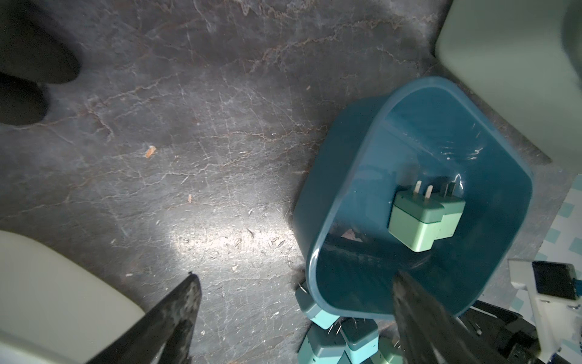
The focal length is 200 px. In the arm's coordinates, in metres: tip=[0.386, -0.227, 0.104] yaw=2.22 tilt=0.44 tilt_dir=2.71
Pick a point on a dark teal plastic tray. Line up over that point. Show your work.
Dark teal plastic tray: at (419, 133)
Spot straight below the gripper: (254, 214)
Error right in the picture ≈ 0.165 m
Error up in the picture ≈ 0.059 m
Picture right, in the arm's axes = (cos(yaw), sin(yaw)) = (cos(2.22), sin(2.22)) = (-0.605, 0.797)
Picture up, in the arm's axes = (-sin(yaw), cos(yaw)) = (-0.797, -0.605)
Move = error right · picture right + error up · picture up = 0.165 · (-0.605, 0.797) + 0.059 · (-0.797, -0.605) = (-0.147, 0.096) m
New position = tip + move = (0.386, -0.227) + (-0.147, 0.096) = (0.239, -0.131) m
Distance to move = √((-0.147)² + 0.096²) = 0.176 m
Lined up before the move (within 0.02 m)? 0.176 ≥ 0.02, so no
